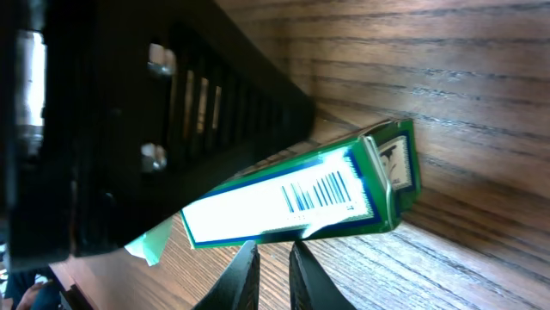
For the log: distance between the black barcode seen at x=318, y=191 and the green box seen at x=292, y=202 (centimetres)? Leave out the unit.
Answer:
1.0
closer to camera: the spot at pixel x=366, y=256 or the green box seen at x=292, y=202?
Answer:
green box seen at x=292, y=202
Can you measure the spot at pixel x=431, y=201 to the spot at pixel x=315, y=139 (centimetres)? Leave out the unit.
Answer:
4.7
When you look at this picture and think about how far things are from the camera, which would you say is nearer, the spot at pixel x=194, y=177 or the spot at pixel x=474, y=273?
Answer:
spot at pixel x=194, y=177
